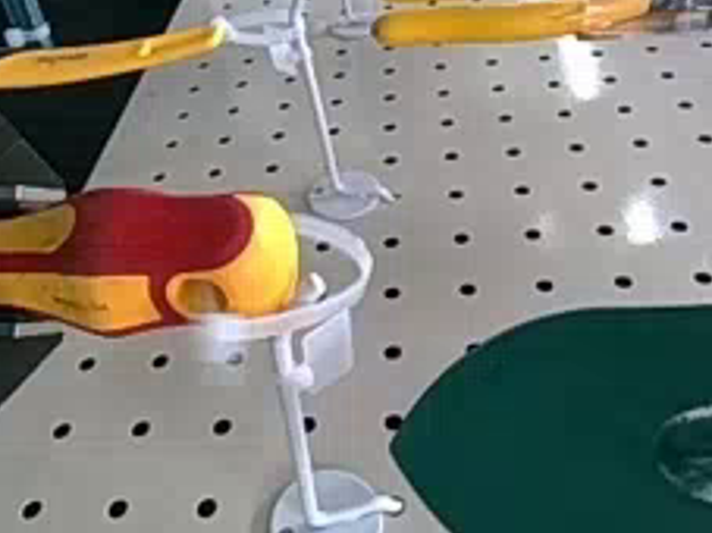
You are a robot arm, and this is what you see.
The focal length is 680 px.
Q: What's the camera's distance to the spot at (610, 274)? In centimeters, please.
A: 26.3 centimeters
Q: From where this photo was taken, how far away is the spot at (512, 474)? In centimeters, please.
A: 12.2 centimeters
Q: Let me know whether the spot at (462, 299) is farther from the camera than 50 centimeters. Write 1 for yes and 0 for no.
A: 0
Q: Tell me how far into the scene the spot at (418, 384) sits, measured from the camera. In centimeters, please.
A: 23.7 centimeters
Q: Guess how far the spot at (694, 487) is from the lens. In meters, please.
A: 0.125 meters
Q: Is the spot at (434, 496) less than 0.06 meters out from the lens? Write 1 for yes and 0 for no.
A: 0
